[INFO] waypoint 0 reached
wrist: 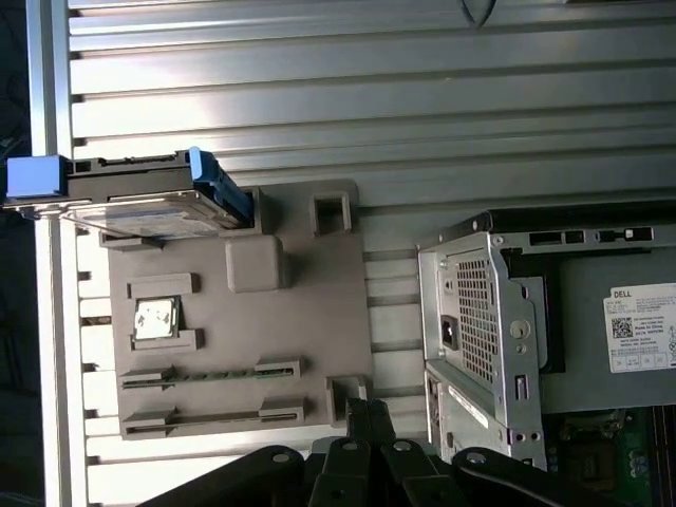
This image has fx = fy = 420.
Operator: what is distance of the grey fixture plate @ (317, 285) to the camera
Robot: 358 mm
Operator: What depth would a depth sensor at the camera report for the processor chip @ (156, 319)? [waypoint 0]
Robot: 345 mm
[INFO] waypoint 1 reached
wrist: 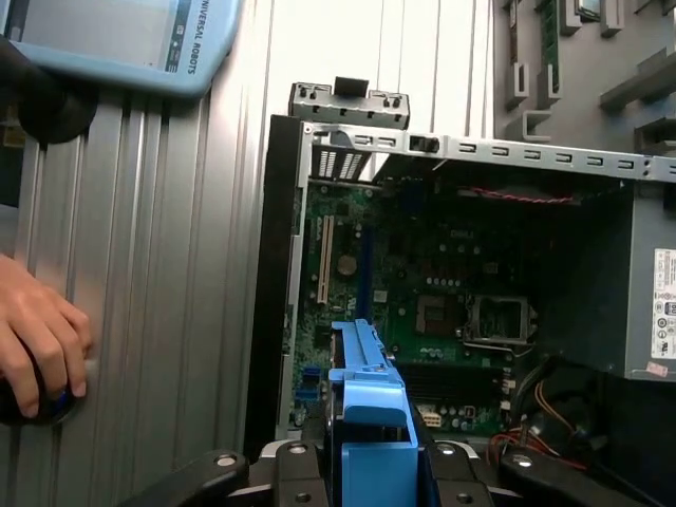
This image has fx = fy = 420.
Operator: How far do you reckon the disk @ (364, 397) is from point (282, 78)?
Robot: 399 mm
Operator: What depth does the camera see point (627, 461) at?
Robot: 401 mm
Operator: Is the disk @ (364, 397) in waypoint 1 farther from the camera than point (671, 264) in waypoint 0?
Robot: nope
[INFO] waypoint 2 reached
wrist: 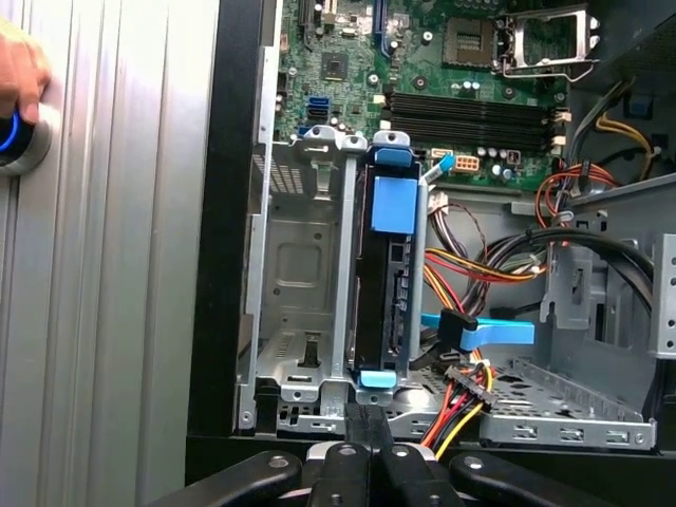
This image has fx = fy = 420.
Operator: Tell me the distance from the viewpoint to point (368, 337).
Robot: 199 mm
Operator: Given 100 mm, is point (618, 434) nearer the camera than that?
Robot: nope
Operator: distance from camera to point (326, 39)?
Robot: 337 mm
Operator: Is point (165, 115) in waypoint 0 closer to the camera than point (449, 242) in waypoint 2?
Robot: nope
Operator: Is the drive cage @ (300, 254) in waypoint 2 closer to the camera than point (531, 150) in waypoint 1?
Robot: nope
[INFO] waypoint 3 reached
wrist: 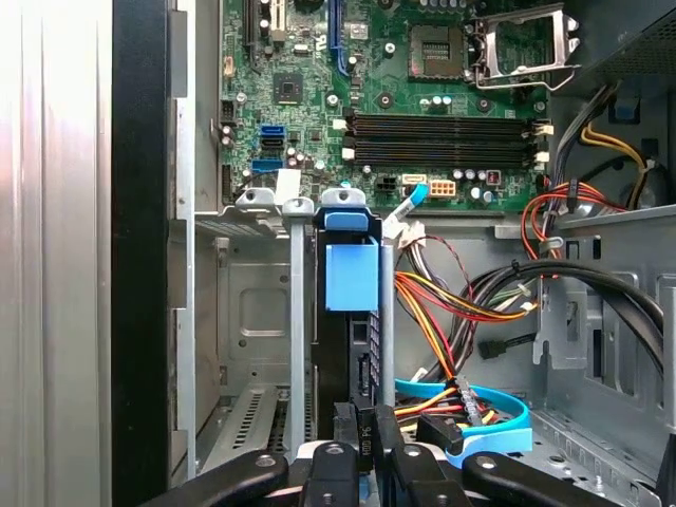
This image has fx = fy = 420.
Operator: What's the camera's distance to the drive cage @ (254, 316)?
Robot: 313 mm
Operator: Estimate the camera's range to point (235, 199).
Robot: 297 mm
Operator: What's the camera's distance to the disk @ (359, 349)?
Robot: 168 mm
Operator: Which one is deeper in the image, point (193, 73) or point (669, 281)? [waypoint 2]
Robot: point (193, 73)
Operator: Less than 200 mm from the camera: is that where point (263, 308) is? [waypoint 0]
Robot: nope
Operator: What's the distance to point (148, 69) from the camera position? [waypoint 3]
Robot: 142 mm
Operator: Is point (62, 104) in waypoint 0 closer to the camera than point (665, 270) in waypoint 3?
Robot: nope
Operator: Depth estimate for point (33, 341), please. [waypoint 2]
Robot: 342 mm
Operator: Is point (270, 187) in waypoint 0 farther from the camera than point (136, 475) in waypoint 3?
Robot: yep
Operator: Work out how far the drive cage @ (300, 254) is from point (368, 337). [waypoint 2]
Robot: 162 mm
